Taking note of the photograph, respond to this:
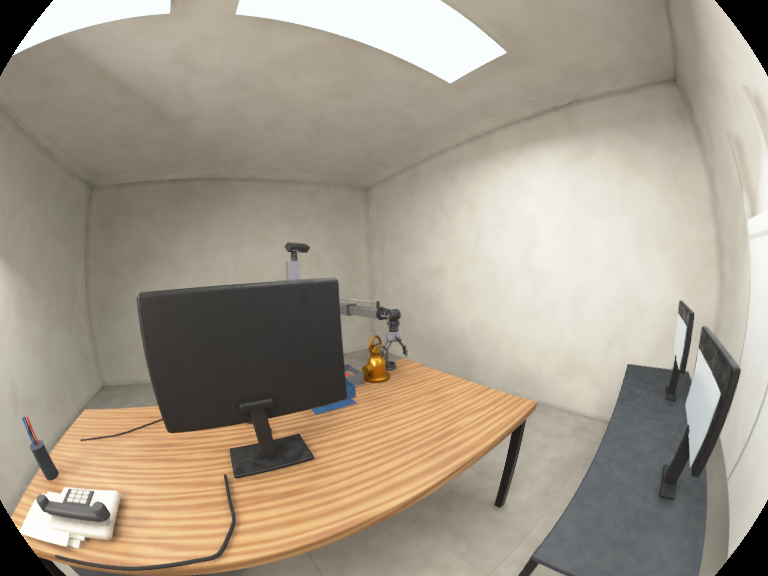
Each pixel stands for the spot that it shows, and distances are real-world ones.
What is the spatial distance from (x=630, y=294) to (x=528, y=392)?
141.2 cm

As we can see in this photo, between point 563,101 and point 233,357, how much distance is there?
297.1 centimetres

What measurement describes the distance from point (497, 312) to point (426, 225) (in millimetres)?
1495

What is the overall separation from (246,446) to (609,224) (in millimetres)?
2736

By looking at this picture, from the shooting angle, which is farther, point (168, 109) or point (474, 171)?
point (474, 171)

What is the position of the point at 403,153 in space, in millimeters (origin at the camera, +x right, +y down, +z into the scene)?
(252, -1739, 3112)

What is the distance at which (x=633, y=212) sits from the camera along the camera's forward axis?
1366 mm

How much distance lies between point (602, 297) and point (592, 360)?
1.838 ft

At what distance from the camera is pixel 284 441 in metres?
0.853

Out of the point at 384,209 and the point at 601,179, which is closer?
the point at 601,179

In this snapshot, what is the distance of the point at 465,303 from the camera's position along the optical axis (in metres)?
2.985

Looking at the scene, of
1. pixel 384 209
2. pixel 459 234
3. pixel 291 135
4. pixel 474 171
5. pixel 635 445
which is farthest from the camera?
pixel 384 209

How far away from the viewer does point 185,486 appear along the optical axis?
508 mm

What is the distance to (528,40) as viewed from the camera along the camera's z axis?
999 mm

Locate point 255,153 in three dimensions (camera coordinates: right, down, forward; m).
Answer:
(-1.554, -1.626, 2.652)

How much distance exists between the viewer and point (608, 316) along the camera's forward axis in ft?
5.364

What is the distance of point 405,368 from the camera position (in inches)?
66.13

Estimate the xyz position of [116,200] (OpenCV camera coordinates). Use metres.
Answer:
(-3.795, -1.242, 2.215)

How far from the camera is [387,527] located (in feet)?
3.396

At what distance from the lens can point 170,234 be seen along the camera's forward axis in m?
2.790

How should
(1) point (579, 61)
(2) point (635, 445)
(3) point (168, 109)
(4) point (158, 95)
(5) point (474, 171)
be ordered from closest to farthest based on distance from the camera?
(2) point (635, 445) → (1) point (579, 61) → (4) point (158, 95) → (3) point (168, 109) → (5) point (474, 171)

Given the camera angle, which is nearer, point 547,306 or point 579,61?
point 579,61

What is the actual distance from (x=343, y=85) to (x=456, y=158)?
1.696 m
